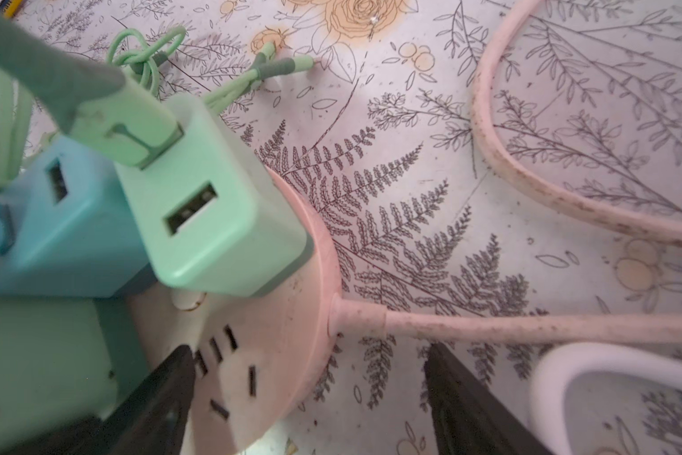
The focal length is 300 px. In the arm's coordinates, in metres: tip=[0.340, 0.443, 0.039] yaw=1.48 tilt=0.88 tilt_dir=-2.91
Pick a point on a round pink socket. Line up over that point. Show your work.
Round pink socket: pixel (282, 304)
Where the gripper would land: (307, 362)
Gap right in the picture ≈ -0.007 m
Gap up in the picture ≈ 0.016 m
Picture right, in the arm's axes = (cos(yaw), sin(yaw)) = (cos(1.48), sin(1.48)) = (0.091, 0.996)
Picture up, in the arm's axes = (-sin(yaw), cos(yaw)) = (-0.996, 0.091)
Move = gap right × picture right + gap up × picture up = -0.007 × (0.091, 0.996) + 0.016 × (-0.996, 0.091) = (-0.017, -0.006) m
Goal = tip + move = (0.340, 0.443) + (-0.017, -0.006) = (0.323, 0.437) m
Length of the move = √((-0.017)² + (-0.006)²) = 0.018 m
Lined up before the move (within 0.02 m)? 0.018 < 0.02, so yes
